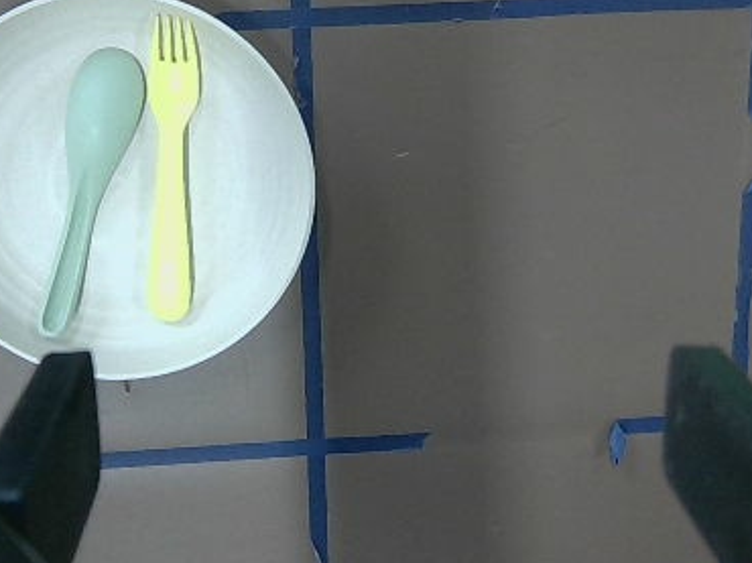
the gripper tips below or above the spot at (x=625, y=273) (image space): below
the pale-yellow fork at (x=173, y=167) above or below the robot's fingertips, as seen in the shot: above
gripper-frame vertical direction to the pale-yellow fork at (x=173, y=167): down
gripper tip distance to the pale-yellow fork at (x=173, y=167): 0.333 meters
